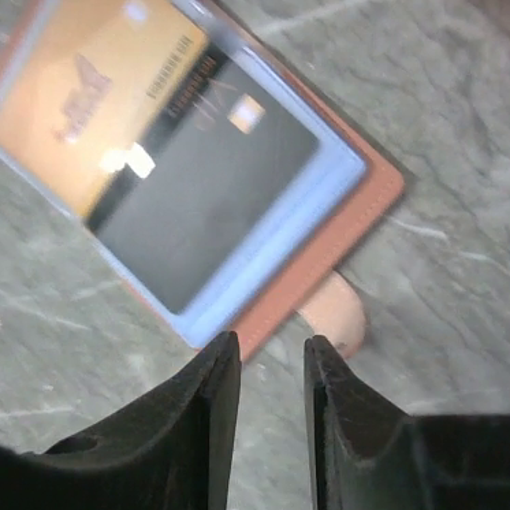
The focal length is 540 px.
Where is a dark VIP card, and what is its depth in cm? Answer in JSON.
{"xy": [224, 148], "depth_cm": 18.8}
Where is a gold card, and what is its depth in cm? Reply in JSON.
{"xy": [115, 48], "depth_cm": 19.3}
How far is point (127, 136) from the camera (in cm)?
19.8
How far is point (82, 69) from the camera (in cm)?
19.7
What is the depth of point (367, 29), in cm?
18.0
